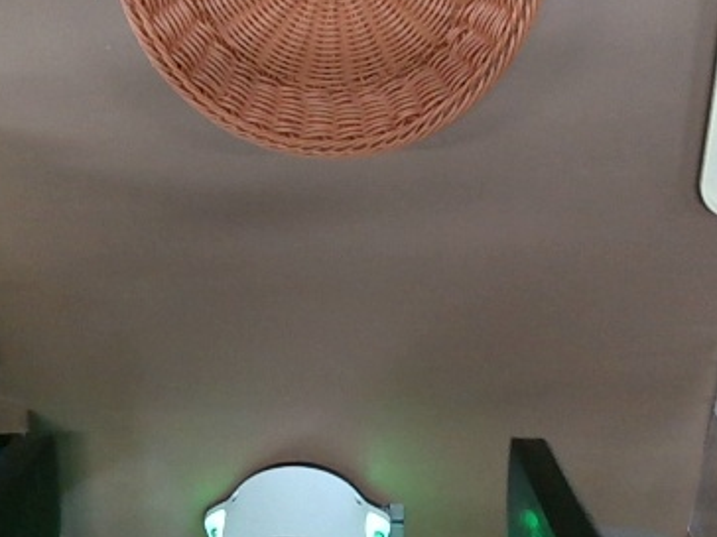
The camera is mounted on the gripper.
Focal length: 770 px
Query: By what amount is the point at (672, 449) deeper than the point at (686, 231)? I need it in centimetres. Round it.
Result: 11 cm
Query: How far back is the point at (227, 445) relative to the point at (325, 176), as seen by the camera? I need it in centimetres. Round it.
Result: 14 cm
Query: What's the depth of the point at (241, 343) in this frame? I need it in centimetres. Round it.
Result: 71 cm
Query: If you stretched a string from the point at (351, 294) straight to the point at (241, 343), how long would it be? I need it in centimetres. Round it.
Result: 12 cm
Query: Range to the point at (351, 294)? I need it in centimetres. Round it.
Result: 68 cm
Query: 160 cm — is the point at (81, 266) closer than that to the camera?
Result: yes
